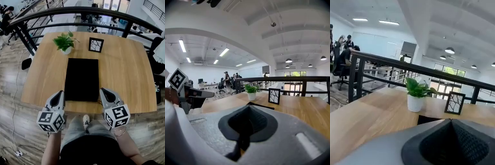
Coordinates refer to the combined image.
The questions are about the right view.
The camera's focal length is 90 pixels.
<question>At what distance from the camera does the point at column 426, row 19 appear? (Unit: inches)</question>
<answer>125.8 inches from the camera.</answer>
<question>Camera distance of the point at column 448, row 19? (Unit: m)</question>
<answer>Approximately 3.109 metres.</answer>
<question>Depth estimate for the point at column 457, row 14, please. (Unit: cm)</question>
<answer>Its depth is about 259.0 centimetres.</answer>
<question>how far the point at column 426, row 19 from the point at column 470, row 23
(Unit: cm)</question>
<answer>Roughly 195.1 centimetres.</answer>
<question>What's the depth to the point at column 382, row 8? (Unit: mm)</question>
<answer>I'd say 3641 millimetres.</answer>
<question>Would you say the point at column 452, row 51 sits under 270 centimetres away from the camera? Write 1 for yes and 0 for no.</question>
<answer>0</answer>
